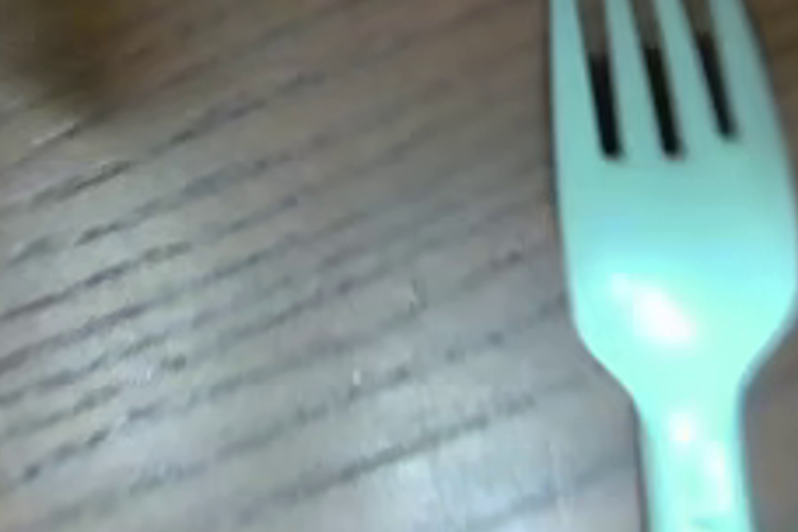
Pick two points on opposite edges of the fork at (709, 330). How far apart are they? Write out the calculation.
Real size ≈ 2.4 cm
Edge pixels: (587, 344), (789, 322)
Apparent size = √((789 − 587)² + (344 − 322)²) = 203 px
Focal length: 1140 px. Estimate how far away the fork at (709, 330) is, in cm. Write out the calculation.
Depth = focal length × real size ÷ apparent size = 1140 × 2.4 ÷ 203 = 13.5 cm
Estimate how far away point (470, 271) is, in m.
0.134
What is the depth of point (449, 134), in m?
0.129
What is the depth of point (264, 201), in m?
0.131
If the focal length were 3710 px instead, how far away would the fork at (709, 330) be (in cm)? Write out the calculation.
Depth = focal length × real size ÷ apparent size = 3710 × 2.4 ÷ 203 = 43.9 cm
